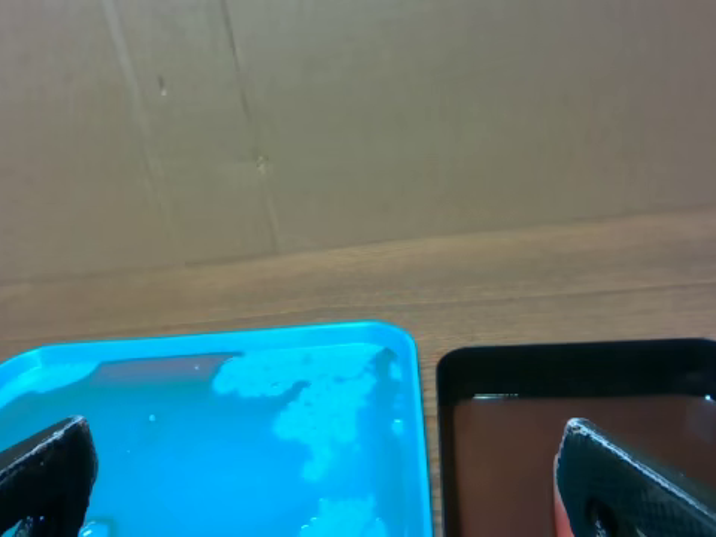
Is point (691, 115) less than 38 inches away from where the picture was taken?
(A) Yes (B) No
A
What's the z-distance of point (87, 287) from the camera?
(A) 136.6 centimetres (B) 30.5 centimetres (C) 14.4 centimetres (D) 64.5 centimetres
D
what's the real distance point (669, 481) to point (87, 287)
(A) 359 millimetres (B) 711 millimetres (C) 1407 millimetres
B
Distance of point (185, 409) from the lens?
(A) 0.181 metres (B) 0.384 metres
B
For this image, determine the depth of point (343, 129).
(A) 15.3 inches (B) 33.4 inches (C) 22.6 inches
C
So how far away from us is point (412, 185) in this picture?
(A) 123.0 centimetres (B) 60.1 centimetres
B
